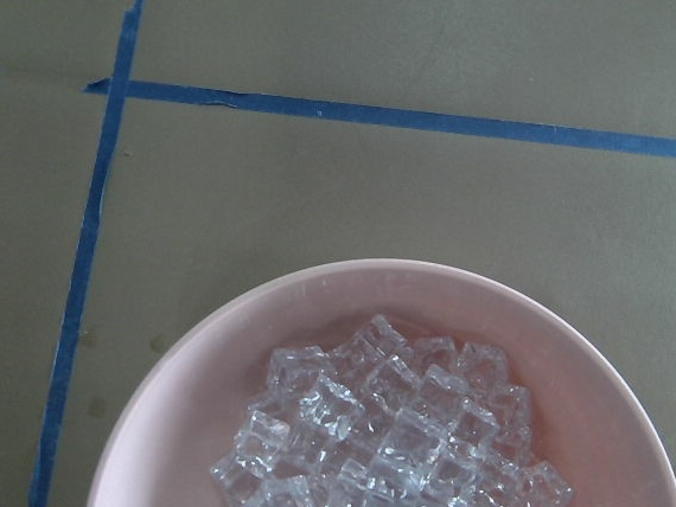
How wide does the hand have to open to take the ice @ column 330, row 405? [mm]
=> 24 millimeters wide.
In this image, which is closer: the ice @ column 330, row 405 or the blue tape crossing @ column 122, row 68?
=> The ice is nearer.
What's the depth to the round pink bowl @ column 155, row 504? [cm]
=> It's 22.0 centimeters away.
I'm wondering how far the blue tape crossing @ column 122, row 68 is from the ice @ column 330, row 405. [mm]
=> Roughly 224 millimeters.
